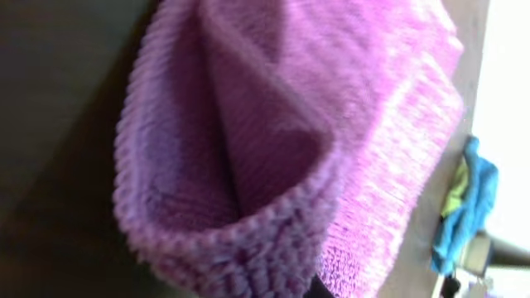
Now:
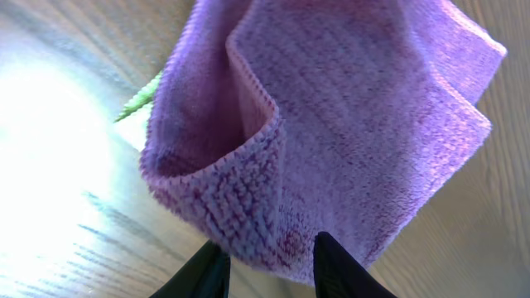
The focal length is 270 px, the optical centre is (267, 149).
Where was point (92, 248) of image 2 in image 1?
out of view
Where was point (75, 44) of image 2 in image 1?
out of view
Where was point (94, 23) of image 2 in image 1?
out of view
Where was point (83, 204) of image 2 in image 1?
out of view
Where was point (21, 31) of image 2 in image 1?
out of view
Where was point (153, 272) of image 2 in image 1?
out of view
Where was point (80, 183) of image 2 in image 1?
out of view
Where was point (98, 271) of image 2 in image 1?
out of view
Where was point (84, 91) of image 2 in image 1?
out of view
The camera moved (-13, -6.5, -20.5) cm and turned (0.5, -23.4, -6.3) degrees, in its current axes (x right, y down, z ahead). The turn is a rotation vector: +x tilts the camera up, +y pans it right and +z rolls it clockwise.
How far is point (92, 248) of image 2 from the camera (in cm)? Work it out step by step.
Match in image 1: out of view, so can't triangulate
Estimated depth ≈ 17.0 cm
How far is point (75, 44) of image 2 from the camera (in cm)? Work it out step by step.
Match in image 1: out of view, so can't triangulate
Estimated depth ≈ 13.6 cm
